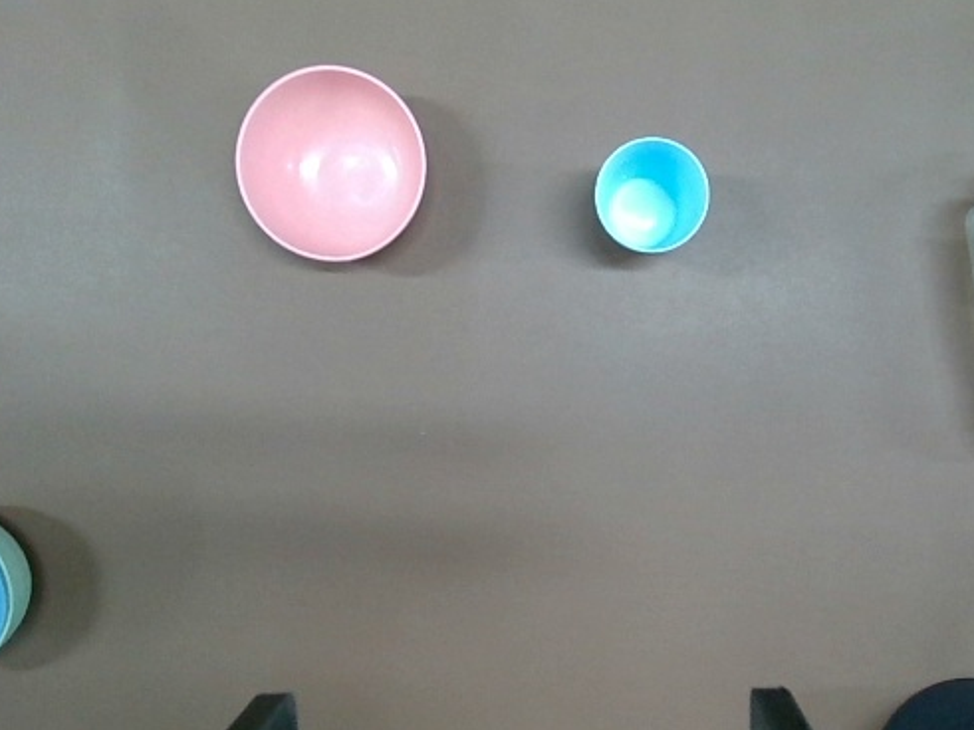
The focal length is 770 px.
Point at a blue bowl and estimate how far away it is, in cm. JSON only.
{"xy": [649, 187], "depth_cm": 58.8}
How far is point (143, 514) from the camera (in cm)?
62.1
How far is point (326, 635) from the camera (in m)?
0.634
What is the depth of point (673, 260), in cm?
60.2
